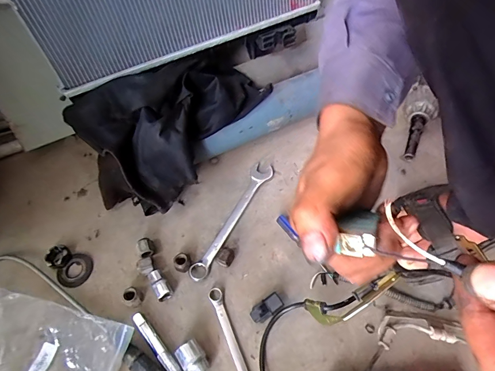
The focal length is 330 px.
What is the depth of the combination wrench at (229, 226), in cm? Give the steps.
Opposite edges: (269, 164), (193, 279)
Physical size across the line of sight ≈ 20.6 cm
Size in pixels = √((269 - 193)² + (279 - 164)²) = 138 px
Depth = focal length × physical size / size in pixels = 330 × 20.6 / 138 = 49.3 cm
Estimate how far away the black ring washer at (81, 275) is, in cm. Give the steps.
Opposite edges: (61, 285), (90, 256)
Physical size across the line of sight ≈ 5.7 cm
Size in pixels = √((90 - 61)² + (285 - 256)²) = 41 px
Depth = focal length × physical size / size in pixels = 330 × 5.7 / 41 = 45.9 cm
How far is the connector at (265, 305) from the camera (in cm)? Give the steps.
Opposite edges: (251, 319), (280, 297)
Physical size across the line of sight ≈ 4.6 cm
Size in pixels = √((280 - 251)² + (319 - 297)²) = 36 px
Depth = focal length × physical size / size in pixels = 330 × 4.6 / 36 = 42.2 cm
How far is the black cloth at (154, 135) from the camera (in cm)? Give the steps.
Opposite edges: (99, 168), (272, 85)
Physical size across the line of sight ≈ 29.1 cm
Size in pixels = √((272 - 99)² + (168 - 85)²) = 192 px
Depth = focal length × physical size / size in pixels = 330 × 29.1 / 192 = 50.0 cm
